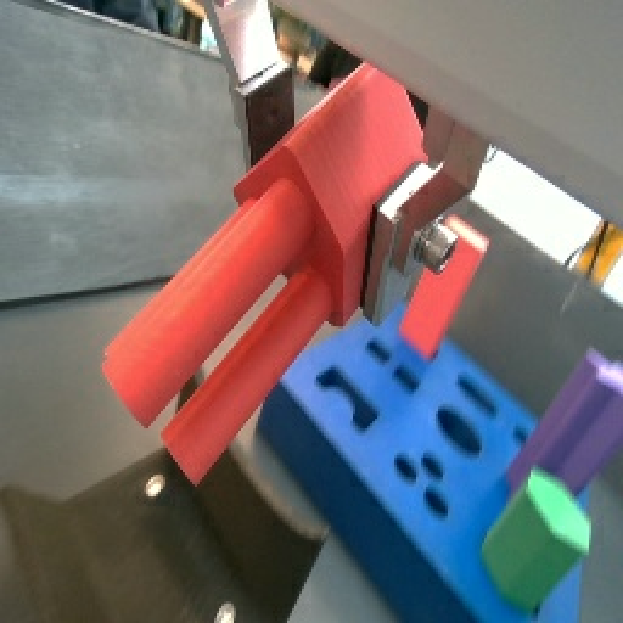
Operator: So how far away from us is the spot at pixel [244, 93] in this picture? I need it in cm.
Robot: 13.0 cm
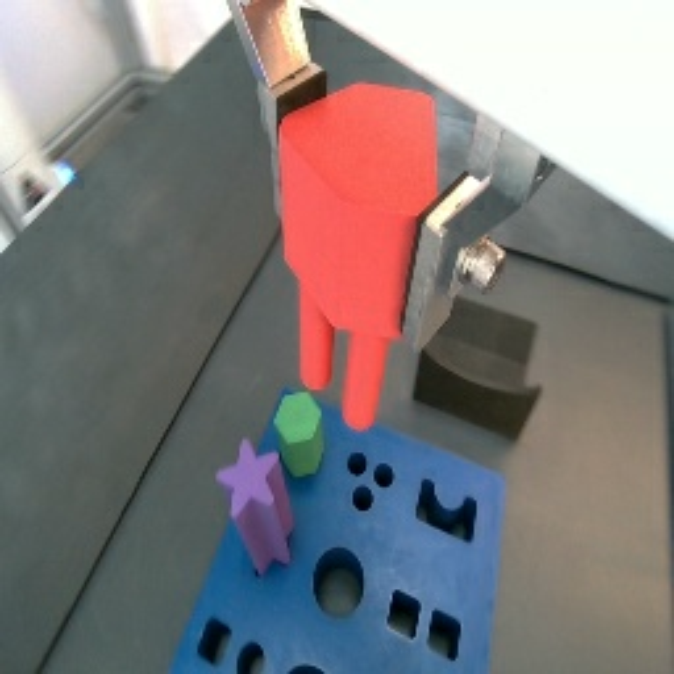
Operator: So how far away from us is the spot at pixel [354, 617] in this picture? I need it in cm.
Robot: 33.1 cm
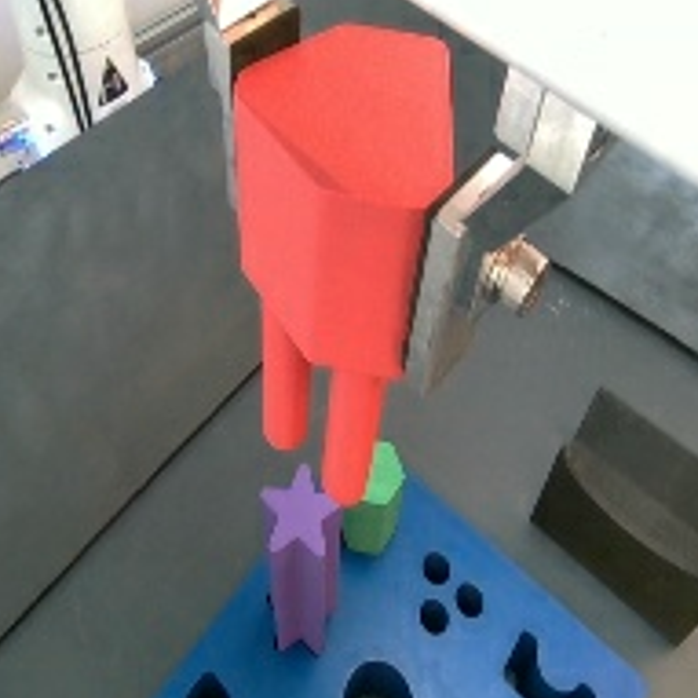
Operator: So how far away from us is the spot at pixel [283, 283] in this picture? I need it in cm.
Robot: 14.1 cm
